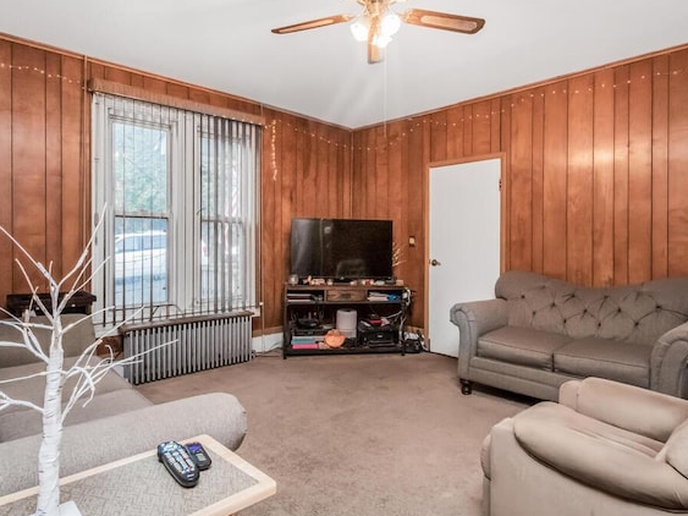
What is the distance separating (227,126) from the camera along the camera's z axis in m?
4.40

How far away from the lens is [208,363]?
4.16m

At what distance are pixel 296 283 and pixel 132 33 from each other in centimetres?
262

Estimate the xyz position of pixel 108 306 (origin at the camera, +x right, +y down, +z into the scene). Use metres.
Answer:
(-1.92, 0.39, 3.68)

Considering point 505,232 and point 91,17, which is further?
point 505,232

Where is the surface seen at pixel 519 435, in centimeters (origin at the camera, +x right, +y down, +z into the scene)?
(60, 61, 152)

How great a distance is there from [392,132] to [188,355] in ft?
10.9

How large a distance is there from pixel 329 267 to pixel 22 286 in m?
2.66

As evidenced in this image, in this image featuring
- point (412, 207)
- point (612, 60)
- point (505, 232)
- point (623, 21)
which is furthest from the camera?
point (412, 207)

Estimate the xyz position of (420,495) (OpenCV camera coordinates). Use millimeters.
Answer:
(361, 1114, 2095)

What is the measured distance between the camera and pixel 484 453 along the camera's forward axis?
171cm

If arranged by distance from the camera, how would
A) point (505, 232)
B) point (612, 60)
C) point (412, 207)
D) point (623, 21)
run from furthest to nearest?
point (412, 207), point (505, 232), point (612, 60), point (623, 21)

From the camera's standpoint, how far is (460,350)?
3497 mm

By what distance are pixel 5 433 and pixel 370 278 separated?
356 centimetres

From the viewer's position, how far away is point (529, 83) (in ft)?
13.4

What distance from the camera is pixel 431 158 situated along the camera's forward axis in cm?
491

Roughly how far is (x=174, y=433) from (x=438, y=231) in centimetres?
385

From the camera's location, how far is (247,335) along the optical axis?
4.46m

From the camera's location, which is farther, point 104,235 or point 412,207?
point 412,207

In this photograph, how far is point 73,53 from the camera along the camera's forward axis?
352 centimetres

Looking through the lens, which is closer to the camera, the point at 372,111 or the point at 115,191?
the point at 115,191

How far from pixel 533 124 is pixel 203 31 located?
2917 millimetres

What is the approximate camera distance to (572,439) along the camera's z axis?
4.65 ft
